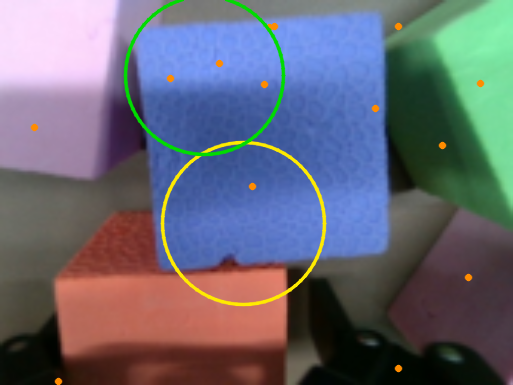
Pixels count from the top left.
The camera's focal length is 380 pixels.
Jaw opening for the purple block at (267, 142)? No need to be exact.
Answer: Approx. 6 cm
